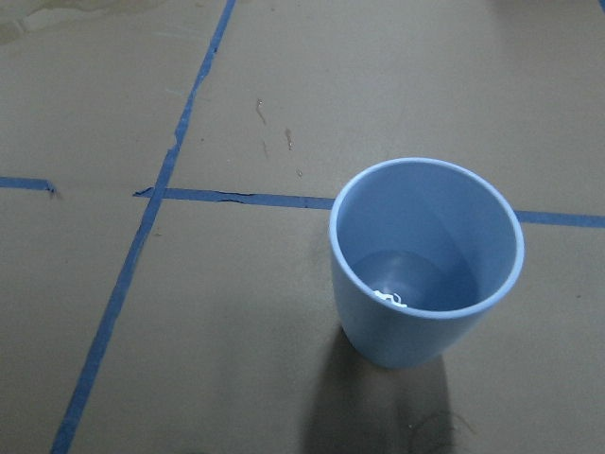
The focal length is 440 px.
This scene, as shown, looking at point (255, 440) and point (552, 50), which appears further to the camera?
point (552, 50)

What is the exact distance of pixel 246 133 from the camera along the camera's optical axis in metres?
0.37

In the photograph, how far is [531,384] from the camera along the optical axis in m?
0.25

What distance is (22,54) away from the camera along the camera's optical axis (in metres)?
0.44

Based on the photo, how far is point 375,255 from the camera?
25.7 cm

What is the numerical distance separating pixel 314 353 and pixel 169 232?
0.440ft

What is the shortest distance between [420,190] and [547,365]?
0.14m

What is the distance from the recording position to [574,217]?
0.31 metres

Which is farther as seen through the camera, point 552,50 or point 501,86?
point 552,50

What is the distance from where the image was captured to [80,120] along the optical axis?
37.9 centimetres

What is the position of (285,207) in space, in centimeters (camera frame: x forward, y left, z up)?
(32.1, 1.3, 1.3)

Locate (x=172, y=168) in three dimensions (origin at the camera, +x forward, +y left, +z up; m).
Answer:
(0.345, 0.104, 0.045)

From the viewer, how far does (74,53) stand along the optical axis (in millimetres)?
435

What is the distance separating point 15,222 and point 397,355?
284 mm

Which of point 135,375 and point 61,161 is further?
point 61,161

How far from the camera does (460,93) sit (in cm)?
38.8

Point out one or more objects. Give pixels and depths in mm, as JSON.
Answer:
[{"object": "cup", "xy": [424, 270], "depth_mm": 250}]

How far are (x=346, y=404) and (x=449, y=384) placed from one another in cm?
6.0
